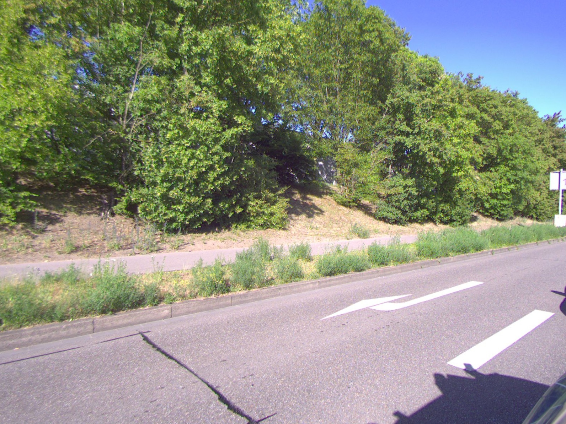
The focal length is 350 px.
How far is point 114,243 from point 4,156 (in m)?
3.22

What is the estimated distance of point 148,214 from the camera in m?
9.63

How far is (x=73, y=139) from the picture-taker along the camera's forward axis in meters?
11.7

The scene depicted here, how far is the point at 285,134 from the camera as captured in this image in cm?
1900

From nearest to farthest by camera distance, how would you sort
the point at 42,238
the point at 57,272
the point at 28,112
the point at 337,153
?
the point at 57,272 → the point at 42,238 → the point at 28,112 → the point at 337,153

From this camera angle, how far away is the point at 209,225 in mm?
11819

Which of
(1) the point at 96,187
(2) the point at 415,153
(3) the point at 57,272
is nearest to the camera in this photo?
(3) the point at 57,272

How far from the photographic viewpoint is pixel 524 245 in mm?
15157

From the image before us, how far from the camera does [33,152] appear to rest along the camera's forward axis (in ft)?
32.2

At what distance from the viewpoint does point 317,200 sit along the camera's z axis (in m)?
17.8

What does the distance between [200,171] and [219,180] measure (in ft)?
2.81

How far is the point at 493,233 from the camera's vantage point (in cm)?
1426

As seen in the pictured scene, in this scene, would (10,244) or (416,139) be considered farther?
(416,139)

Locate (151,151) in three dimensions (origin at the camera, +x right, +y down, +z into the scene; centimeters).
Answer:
(-368, -161, 981)

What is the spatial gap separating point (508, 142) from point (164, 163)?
1007 inches

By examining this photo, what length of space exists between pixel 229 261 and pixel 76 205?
5.72 meters

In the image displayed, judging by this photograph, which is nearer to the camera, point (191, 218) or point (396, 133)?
point (191, 218)

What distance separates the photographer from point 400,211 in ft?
58.8

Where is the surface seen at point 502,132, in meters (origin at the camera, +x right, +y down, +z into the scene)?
(19.64, -6.84, 31.61)

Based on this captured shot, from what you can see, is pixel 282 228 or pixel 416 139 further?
pixel 416 139

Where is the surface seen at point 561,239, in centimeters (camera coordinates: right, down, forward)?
(1523, 146, 1932)

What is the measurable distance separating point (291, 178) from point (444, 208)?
32.4 feet

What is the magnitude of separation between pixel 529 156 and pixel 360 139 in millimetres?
15088
